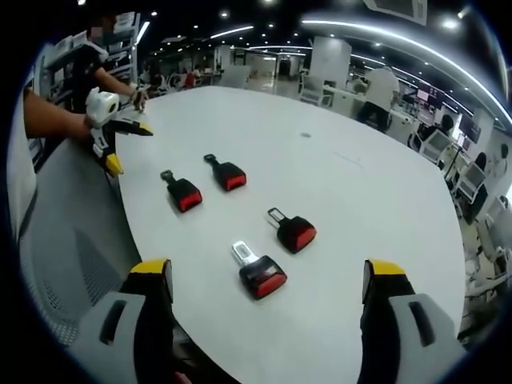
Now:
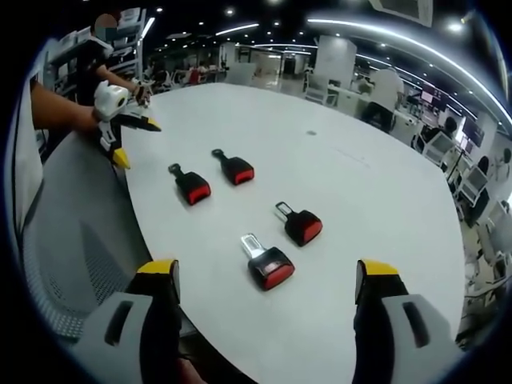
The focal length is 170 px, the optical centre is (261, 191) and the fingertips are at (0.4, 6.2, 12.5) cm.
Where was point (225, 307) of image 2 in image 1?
[217, 316]
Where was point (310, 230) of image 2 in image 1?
[303, 236]
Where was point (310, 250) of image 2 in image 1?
[303, 257]
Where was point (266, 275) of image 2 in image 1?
[257, 284]
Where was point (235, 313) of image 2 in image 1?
[228, 322]
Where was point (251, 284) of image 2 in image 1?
[243, 293]
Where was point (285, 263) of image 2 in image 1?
[276, 272]
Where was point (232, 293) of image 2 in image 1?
[224, 302]
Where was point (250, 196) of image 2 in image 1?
[242, 202]
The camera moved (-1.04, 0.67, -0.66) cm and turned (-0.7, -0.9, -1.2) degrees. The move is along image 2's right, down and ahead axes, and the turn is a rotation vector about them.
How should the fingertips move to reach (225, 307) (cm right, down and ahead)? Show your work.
In image 1: (217, 316)
Lens distortion: too large to triangulate
Estimated depth ≈ 17.9 cm
Right of the camera ≈ -4.7 cm
Down from the camera ≈ 15.0 cm
From the fingertips = (right, down, depth) − fingertips = (-4.7, 15.0, 17.9) − (0.4, 6.2, 12.5) = (-5.1, 8.8, 5.4) cm
Between the fingers? no
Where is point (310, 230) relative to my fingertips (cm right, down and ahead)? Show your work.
In image 1: (303, 236)
Lens distortion: small
Without the rotation = (303, 236) rotated by (0.7, 0.9, 1.2) degrees = (305, 235)
Parallax in x = 305 − 310 = -5 px, too small to triangulate
Estimated depth ≈ 25.9 cm
Right of the camera ≈ 7.9 cm
Down from the camera ≈ 6.1 cm
From the fingertips = (right, down, depth) − fingertips = (7.9, 6.1, 25.9) − (0.4, 6.2, 12.5) = (7.5, -0.1, 13.4) cm
Between the fingers? no
